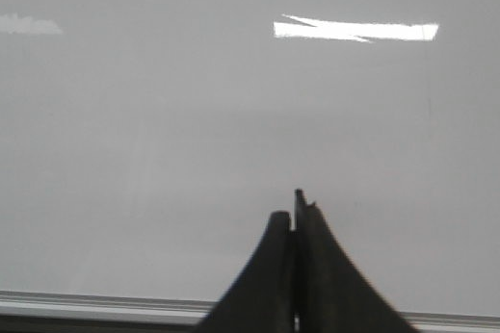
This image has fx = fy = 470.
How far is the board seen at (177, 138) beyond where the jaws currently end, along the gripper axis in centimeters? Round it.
22 centimeters.

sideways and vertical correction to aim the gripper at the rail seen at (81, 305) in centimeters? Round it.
Left: 16 centimeters, then down: 19 centimeters.

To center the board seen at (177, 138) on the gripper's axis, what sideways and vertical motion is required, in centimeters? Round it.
Left: 9 centimeters, then down: 7 centimeters.

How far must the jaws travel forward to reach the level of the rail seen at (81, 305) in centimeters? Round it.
19 centimeters.

